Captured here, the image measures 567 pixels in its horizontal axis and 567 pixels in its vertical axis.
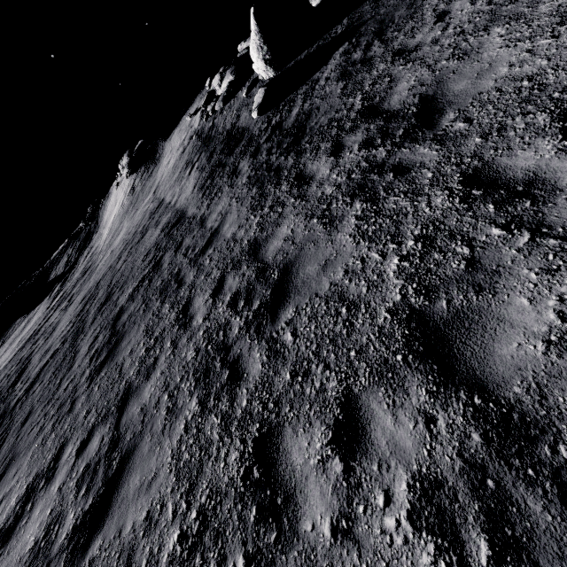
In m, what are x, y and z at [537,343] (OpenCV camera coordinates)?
(2.00, 0.47, 2.24)

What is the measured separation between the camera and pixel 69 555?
4109 mm

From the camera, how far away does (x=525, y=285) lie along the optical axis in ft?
8.29

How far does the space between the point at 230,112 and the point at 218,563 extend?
16.1m

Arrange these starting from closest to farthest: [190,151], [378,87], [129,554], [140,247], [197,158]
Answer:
[129,554], [378,87], [140,247], [197,158], [190,151]

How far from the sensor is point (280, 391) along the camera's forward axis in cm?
351

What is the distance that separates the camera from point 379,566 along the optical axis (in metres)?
2.04

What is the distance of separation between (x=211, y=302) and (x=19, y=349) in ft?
65.8

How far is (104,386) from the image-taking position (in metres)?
6.77

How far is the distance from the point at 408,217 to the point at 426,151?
1.40 m

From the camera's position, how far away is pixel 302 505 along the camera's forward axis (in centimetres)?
260

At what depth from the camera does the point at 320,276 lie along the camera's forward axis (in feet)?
14.1

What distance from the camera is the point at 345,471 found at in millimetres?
2547

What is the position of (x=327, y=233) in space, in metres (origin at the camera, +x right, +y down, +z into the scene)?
(0.75, -0.85, 4.82)

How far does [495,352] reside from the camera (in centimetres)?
238

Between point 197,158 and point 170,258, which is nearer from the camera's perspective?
point 170,258

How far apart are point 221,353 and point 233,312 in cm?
82

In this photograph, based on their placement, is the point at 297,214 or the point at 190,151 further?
the point at 190,151

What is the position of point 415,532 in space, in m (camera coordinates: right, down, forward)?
(0.94, 1.79, 2.03)

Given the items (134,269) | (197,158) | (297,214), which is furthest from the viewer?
(197,158)

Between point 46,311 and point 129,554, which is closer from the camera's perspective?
point 129,554

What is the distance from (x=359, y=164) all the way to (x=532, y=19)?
11.1ft

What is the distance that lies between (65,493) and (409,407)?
629cm
